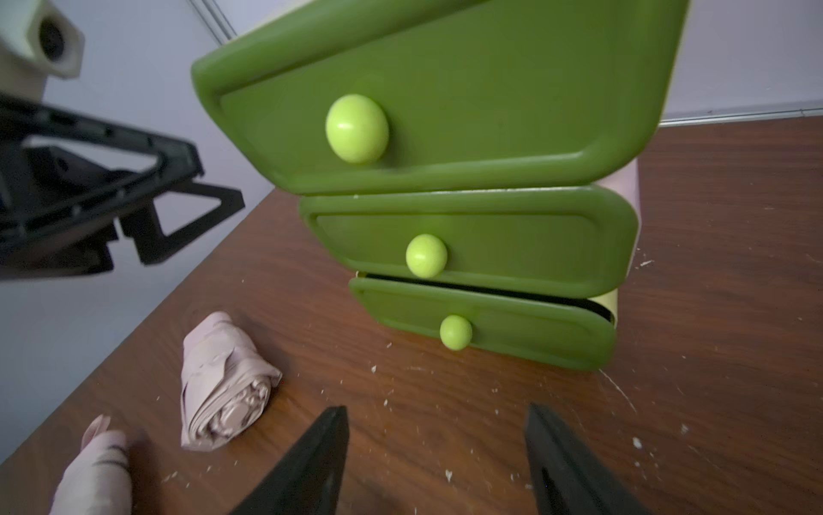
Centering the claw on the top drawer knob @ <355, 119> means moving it 1.0in to the left and 3.3in up.
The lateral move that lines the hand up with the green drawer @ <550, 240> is 2.4in to the right.
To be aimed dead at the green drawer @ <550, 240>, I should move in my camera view up.
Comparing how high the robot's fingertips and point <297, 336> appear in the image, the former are lower.
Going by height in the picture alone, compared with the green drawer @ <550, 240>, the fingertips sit lower.
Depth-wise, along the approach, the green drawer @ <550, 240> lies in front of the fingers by 2.5in.
